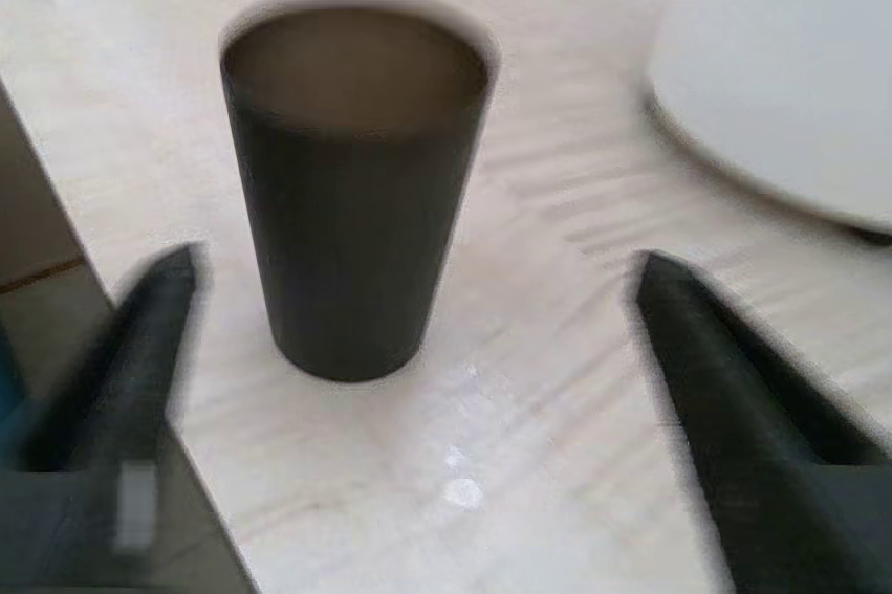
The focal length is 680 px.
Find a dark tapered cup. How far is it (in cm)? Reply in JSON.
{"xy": [354, 72], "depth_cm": 21.6}
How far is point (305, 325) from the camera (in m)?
0.234
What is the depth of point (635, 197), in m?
0.331
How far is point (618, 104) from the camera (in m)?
0.392
